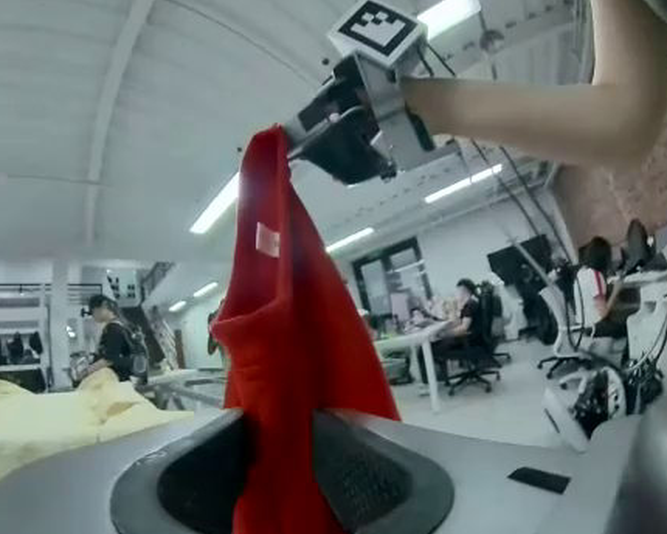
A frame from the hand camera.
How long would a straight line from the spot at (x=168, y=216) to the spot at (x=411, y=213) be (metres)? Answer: Somewhere around 4.19 meters.
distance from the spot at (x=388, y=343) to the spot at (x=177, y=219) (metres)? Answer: Approximately 3.13 meters.
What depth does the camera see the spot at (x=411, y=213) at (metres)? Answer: 4.60 meters from the camera.
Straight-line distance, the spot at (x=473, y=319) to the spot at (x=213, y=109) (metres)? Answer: Looks like 3.31 meters.
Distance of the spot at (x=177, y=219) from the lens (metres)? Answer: Its depth is about 2.83 meters.
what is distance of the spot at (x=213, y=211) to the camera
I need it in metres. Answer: Maybe 2.33 meters.
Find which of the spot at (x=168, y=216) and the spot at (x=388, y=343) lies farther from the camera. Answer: I think the spot at (x=168, y=216).
